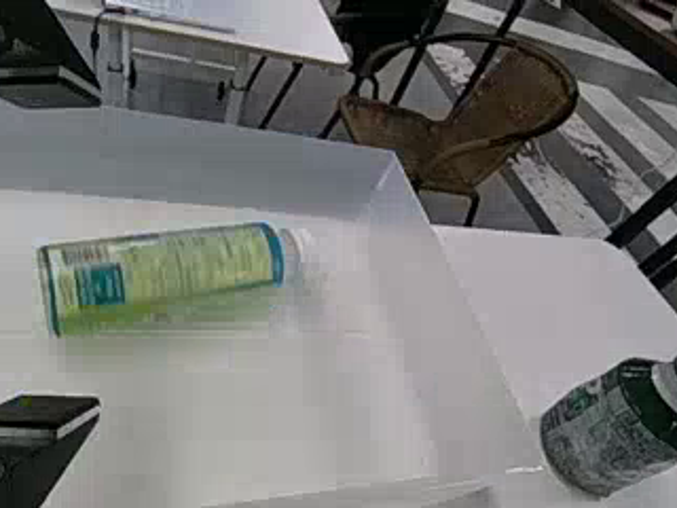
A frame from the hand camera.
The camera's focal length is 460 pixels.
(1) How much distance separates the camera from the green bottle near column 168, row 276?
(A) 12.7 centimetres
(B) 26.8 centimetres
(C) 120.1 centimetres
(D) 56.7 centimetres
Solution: B
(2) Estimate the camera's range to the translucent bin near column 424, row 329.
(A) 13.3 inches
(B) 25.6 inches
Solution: A
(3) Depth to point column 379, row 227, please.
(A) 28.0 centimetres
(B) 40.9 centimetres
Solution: B
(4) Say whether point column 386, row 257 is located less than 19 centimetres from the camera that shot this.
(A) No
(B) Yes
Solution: A
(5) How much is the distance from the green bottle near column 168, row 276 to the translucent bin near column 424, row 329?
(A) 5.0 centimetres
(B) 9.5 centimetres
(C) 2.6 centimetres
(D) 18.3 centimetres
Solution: D
